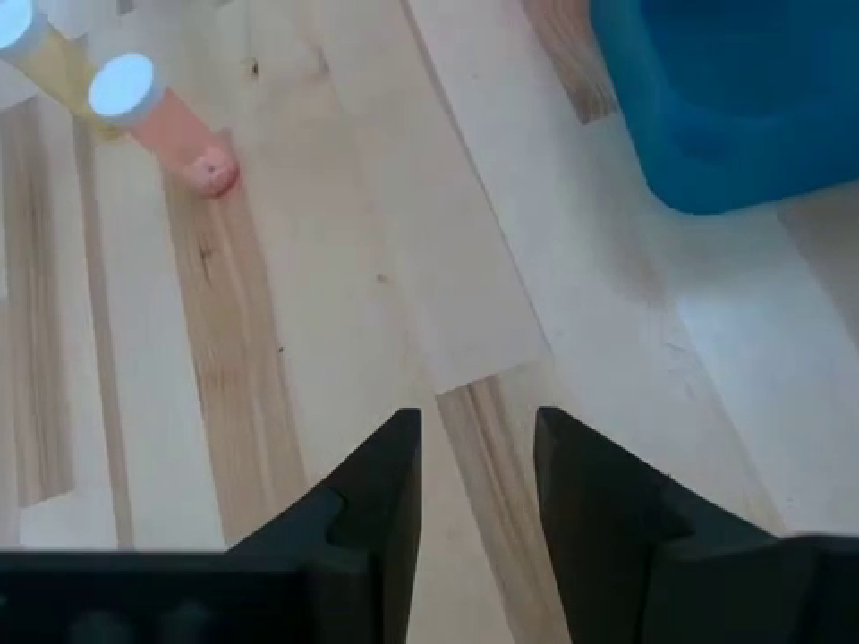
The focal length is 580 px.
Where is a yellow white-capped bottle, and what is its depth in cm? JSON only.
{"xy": [18, 34], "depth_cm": 22.5}
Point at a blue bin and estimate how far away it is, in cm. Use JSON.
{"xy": [757, 68], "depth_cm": 21.5}
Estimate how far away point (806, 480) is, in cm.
17.2
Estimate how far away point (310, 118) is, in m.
0.257
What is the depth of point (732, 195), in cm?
18.8
